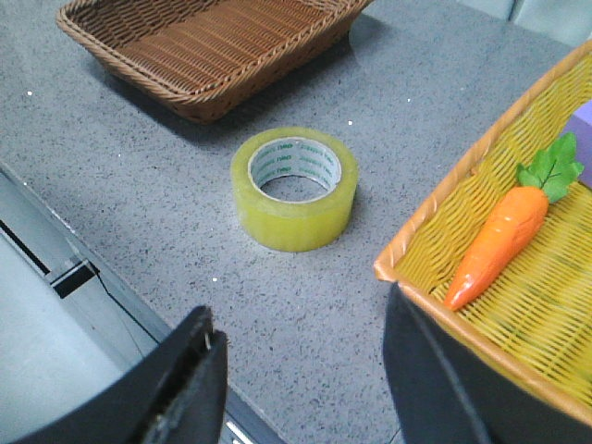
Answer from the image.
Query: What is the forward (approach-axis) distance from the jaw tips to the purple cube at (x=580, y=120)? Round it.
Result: ~32 centimetres.
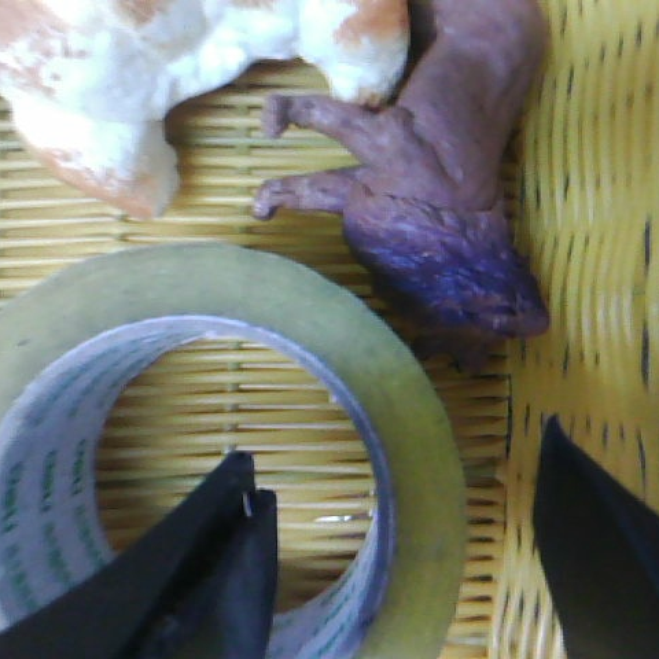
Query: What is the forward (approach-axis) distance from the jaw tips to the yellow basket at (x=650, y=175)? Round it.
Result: ~4 centimetres.
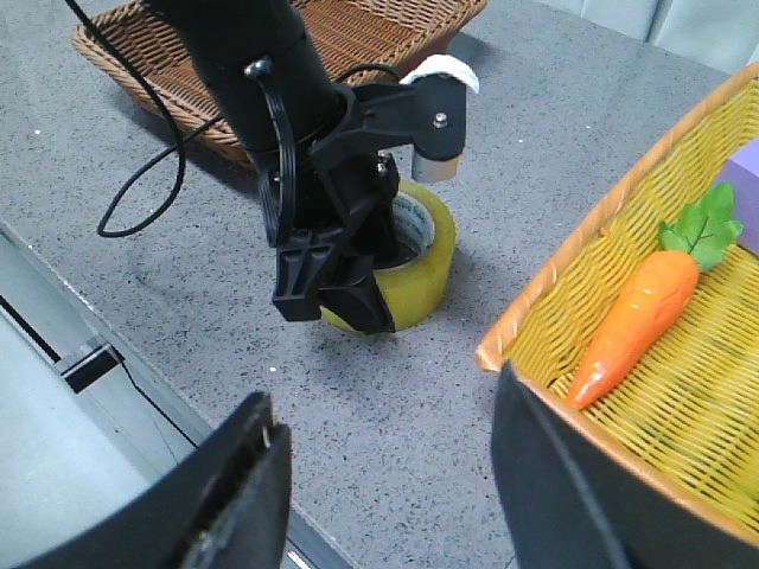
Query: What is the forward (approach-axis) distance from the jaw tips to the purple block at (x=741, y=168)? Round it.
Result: ~31 centimetres.
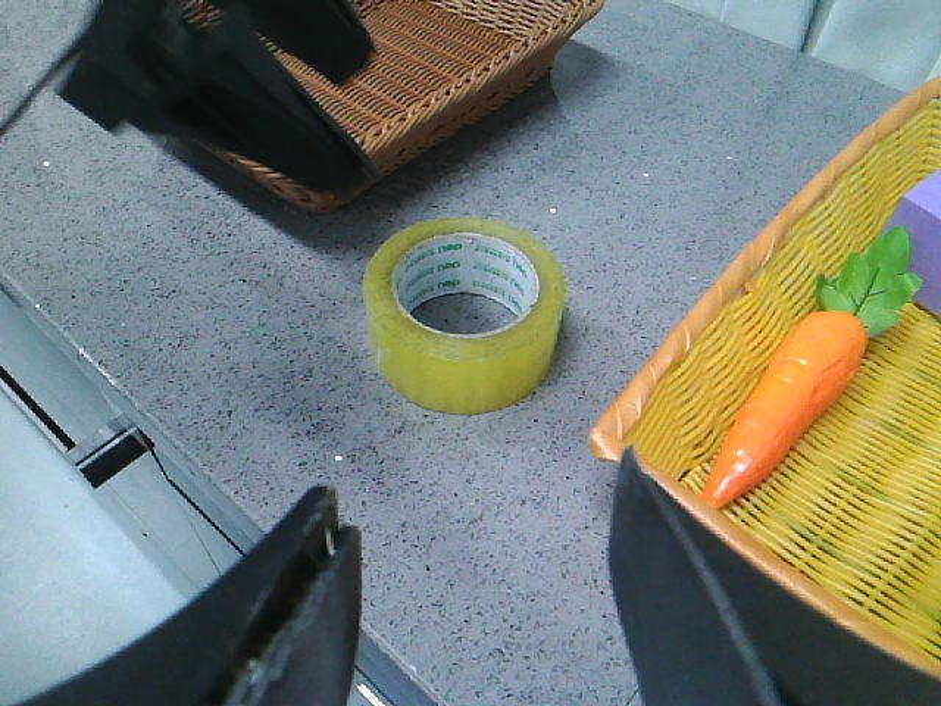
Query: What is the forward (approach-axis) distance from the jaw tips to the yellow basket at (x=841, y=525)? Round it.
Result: ~20 centimetres.
